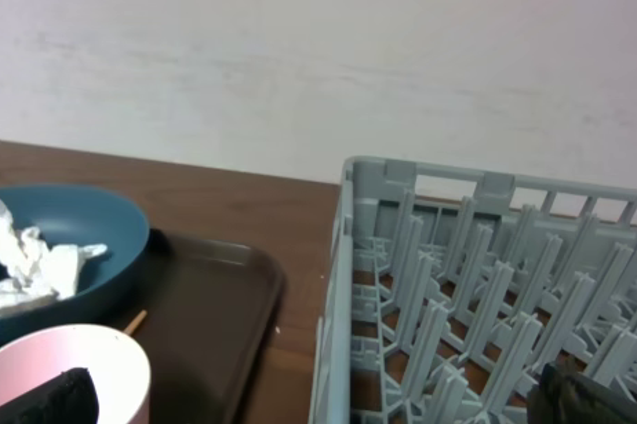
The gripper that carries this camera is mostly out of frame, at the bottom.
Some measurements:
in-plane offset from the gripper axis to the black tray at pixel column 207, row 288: left 9 centimeters, down 13 centimeters
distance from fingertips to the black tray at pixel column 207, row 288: 31 centimeters
